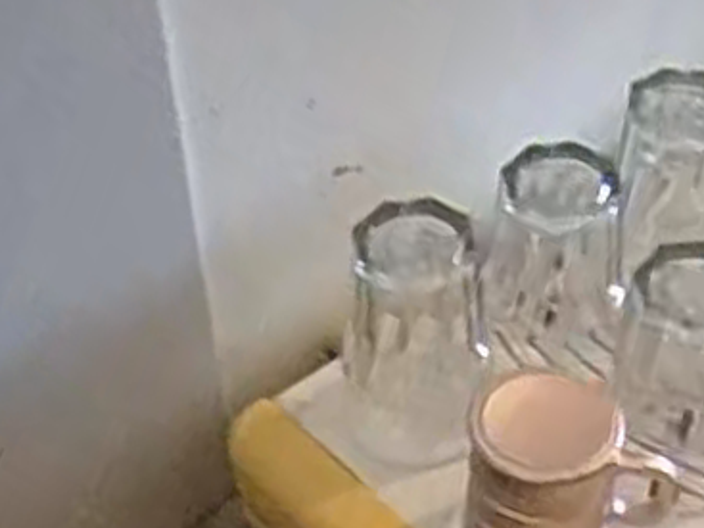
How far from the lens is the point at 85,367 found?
2.443 ft

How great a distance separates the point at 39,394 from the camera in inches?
29.19

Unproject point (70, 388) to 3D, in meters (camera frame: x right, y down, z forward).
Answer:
(-0.151, 0.067, 0.748)

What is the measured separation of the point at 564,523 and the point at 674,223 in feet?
0.900

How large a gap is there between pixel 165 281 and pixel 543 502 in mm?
231

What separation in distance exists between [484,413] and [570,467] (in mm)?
49

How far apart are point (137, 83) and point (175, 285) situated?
4.92 inches

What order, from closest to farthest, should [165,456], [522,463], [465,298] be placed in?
[522,463] < [465,298] < [165,456]

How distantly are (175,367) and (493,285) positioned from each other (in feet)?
0.600

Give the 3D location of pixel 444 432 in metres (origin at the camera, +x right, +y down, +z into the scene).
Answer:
(0.048, 0.089, 0.723)

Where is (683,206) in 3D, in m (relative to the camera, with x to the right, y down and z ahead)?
(0.205, -0.035, 0.849)

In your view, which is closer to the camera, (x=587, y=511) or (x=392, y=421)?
(x=587, y=511)

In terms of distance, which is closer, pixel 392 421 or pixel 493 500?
pixel 493 500

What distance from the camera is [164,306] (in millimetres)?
745

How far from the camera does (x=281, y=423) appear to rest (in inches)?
29.81

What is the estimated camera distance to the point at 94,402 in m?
0.759

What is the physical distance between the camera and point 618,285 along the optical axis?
2.518ft

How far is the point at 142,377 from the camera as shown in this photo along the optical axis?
2.516 feet

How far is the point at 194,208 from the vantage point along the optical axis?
0.721 meters

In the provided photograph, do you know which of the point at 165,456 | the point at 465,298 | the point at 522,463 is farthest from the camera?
the point at 165,456

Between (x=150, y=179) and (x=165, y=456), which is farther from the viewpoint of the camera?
(x=165, y=456)

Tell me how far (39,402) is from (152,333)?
0.229 feet

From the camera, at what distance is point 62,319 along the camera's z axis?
725 millimetres
